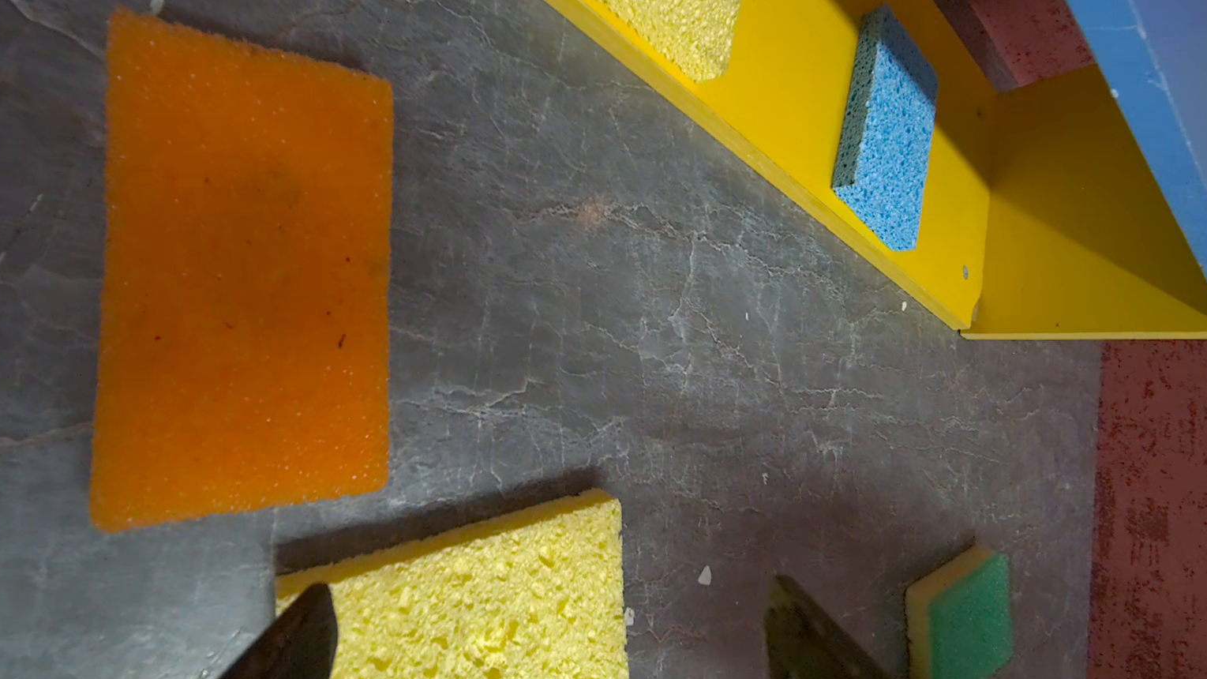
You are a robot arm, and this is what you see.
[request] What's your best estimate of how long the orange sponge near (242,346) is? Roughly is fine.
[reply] 11 cm
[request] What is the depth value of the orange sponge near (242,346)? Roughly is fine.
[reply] 14 cm
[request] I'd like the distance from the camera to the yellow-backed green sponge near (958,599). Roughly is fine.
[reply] 35 cm
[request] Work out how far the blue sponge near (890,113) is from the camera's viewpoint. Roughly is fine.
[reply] 32 cm
